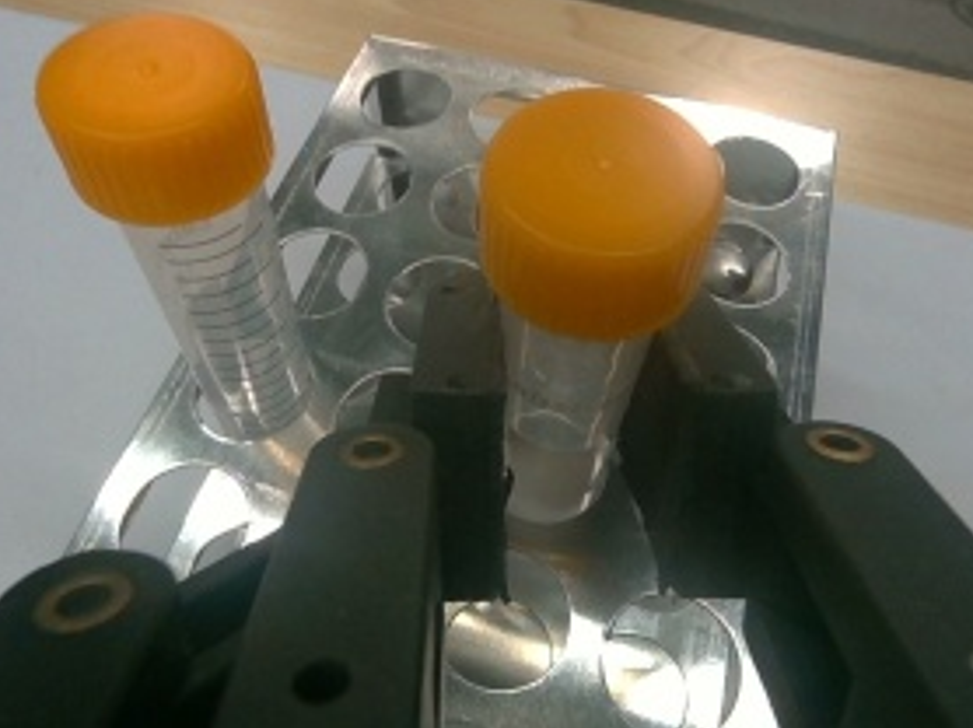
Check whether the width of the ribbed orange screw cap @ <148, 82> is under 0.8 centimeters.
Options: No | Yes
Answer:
No
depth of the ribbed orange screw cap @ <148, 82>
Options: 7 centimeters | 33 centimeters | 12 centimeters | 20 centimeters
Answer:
7 centimeters
